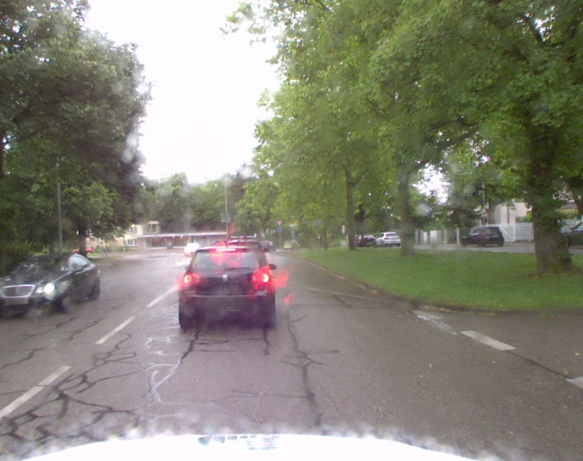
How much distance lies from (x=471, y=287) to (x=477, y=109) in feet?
15.9

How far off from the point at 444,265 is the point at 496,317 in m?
10.2

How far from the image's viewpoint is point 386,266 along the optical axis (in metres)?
23.0

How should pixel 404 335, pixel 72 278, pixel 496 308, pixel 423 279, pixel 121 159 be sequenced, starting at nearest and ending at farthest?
pixel 404 335, pixel 496 308, pixel 72 278, pixel 423 279, pixel 121 159

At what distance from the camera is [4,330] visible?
9190 mm

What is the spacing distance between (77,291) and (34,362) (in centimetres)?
608

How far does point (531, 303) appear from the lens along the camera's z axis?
10.7 m

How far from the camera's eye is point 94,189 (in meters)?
38.9

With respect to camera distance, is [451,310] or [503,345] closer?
[503,345]

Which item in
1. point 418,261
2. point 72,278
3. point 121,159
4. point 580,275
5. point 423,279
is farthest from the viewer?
point 418,261

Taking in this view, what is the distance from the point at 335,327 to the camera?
9.15m

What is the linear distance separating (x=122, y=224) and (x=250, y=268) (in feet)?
133

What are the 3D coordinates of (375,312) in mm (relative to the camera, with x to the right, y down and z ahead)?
(1649, 1692, 10980)

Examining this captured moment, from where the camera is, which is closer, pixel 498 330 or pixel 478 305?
pixel 498 330

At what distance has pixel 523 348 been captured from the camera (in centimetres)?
735

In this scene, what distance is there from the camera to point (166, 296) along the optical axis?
14.2 m

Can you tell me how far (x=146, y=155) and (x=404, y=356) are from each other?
57.0ft

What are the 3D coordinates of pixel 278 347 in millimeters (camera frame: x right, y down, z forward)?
(-248, 1680, 7539)

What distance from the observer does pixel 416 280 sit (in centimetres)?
1573

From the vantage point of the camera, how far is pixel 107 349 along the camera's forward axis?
7.17 meters

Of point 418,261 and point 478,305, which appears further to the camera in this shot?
point 418,261

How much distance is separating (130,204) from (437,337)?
4198 centimetres

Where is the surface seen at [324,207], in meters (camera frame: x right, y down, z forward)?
(2.61, -2.05, 47.29)
